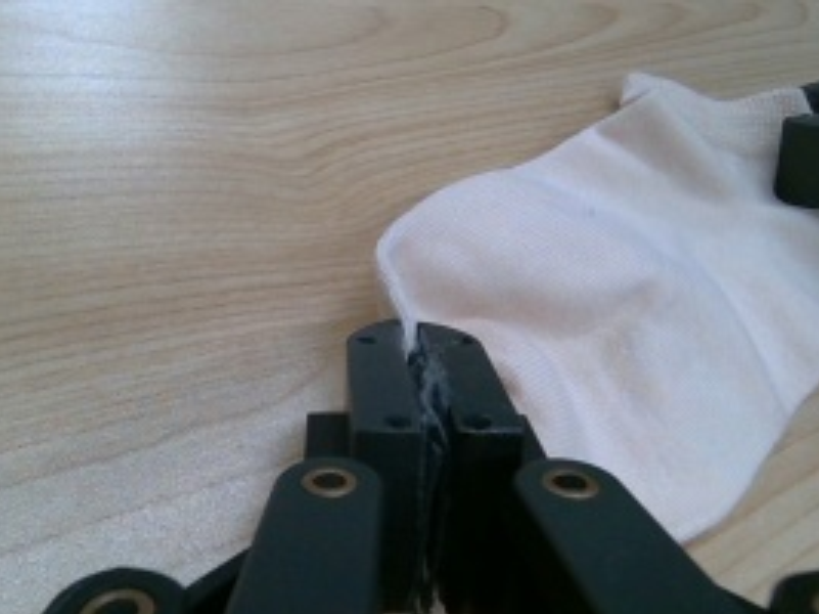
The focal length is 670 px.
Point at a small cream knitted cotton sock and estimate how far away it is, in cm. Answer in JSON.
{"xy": [664, 299], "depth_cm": 13.7}
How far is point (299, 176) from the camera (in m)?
0.136
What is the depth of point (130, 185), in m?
0.121
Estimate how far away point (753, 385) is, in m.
0.143
